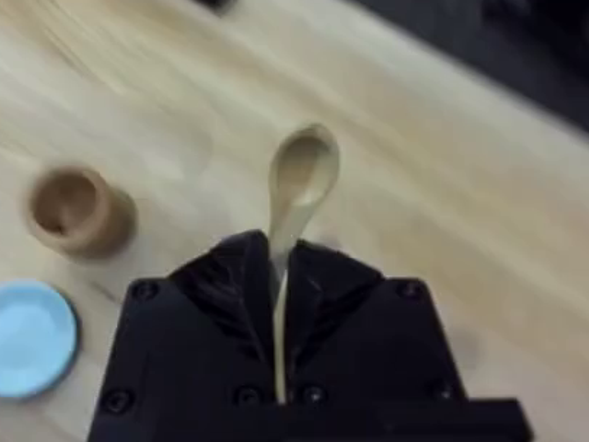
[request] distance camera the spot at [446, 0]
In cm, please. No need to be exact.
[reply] 130
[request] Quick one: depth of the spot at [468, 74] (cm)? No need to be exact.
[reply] 47
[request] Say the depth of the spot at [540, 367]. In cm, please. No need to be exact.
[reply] 42
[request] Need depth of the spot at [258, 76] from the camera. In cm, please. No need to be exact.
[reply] 45
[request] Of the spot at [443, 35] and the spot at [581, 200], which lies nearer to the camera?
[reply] spot at [581, 200]
